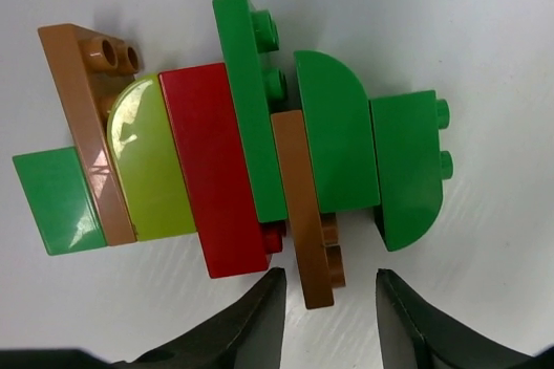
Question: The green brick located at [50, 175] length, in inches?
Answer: 1.2

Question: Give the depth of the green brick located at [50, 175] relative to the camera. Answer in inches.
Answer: 4.7

